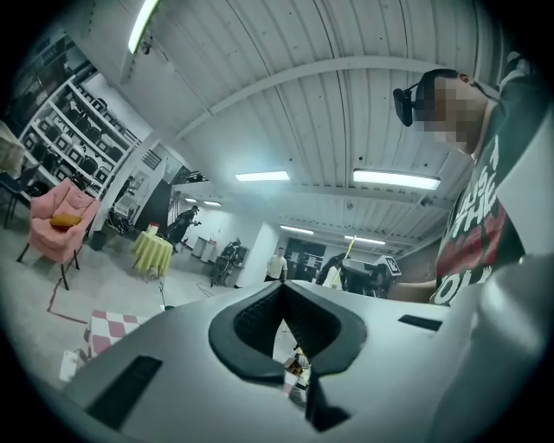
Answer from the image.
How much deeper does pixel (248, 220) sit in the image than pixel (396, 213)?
approx. 2.17 m
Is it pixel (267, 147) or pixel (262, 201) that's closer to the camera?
pixel (267, 147)
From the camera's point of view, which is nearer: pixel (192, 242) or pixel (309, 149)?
pixel (309, 149)
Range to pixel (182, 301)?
approx. 1.59 m
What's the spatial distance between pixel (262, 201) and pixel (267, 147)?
approx. 2.21 m
